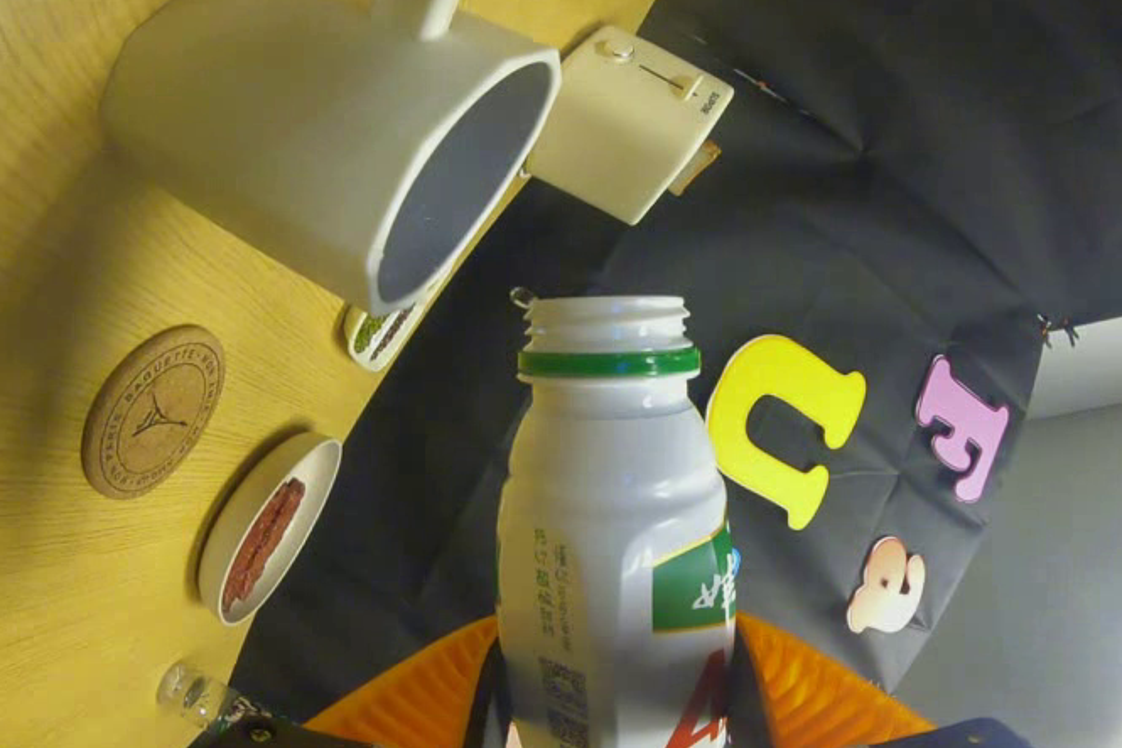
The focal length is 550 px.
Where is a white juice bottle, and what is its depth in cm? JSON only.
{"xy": [609, 529], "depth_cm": 9.4}
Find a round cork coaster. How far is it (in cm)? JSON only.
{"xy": [161, 394], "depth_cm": 16.1}
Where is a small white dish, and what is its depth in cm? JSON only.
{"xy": [296, 453], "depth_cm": 32.9}
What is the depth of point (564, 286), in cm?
75.5
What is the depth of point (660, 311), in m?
0.102
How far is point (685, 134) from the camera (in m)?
0.434
